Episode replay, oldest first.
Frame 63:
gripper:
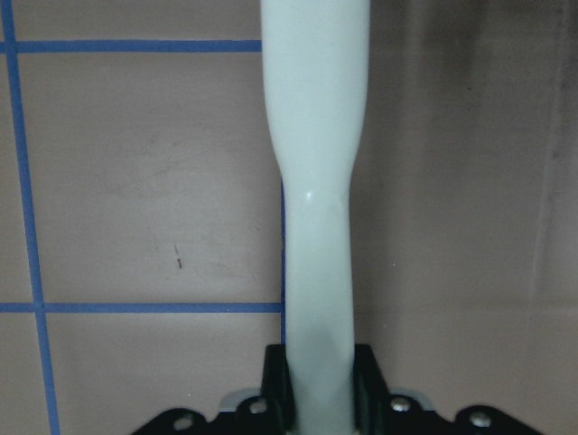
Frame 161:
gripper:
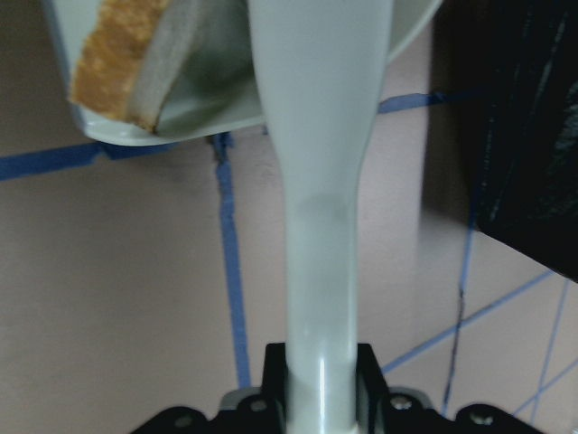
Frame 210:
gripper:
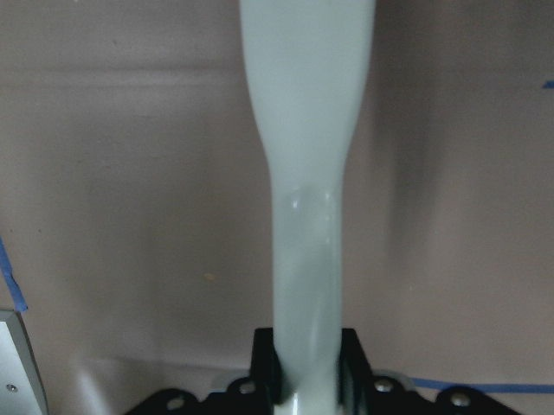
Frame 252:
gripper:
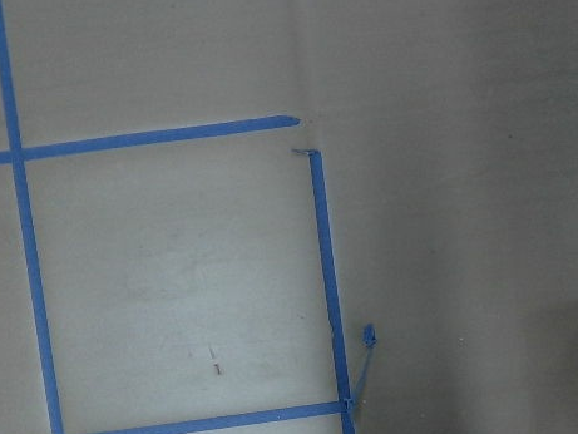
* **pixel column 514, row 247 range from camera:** 46.9 cm
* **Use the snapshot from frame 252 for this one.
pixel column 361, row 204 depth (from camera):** 47.7 cm
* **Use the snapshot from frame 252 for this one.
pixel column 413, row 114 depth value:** 47.6 cm
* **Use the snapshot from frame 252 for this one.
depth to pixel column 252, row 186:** 48.2 cm
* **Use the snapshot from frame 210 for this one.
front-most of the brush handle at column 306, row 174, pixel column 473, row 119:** The brush handle at column 306, row 174
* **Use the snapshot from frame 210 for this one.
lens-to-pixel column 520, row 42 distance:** 20.0 cm
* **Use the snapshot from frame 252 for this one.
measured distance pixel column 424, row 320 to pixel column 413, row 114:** 17.0 cm
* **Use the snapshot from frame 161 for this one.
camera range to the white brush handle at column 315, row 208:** 13.5 cm
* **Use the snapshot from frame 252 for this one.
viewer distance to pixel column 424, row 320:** 47.2 cm
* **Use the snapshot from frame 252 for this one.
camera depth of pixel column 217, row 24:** 48.6 cm
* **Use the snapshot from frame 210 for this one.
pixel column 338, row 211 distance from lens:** 13.4 cm
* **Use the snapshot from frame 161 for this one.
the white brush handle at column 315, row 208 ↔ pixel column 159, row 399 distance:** 19.1 cm
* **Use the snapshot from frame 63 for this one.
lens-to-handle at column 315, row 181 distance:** 14.6 cm
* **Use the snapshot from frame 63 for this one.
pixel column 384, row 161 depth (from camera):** 38.1 cm
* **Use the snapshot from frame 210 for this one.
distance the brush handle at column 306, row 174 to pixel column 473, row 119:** 13.7 cm
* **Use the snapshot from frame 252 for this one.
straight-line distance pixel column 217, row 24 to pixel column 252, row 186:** 13.3 cm
